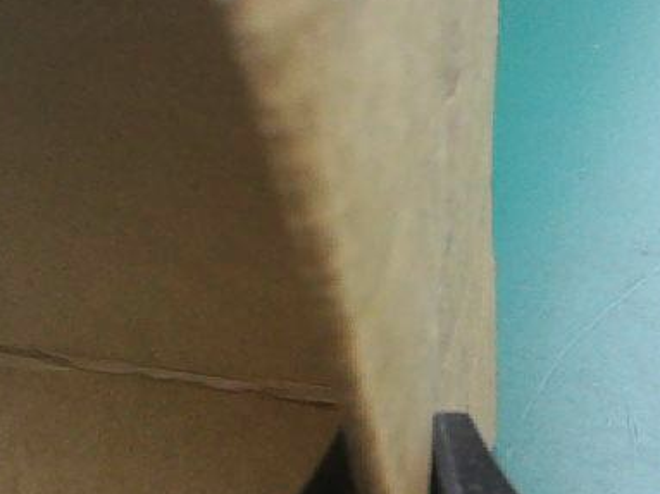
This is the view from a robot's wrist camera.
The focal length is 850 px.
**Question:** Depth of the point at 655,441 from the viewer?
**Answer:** Roughly 22.6 centimetres

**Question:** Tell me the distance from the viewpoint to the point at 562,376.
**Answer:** Roughly 24.3 centimetres

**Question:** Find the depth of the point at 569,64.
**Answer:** Roughly 30.6 centimetres

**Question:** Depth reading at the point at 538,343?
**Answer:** Roughly 25.0 centimetres

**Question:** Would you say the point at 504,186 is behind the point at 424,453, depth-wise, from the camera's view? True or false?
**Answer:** True

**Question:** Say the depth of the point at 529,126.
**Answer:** Roughly 29.5 centimetres

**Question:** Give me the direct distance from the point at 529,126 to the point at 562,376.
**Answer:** Roughly 9.5 centimetres

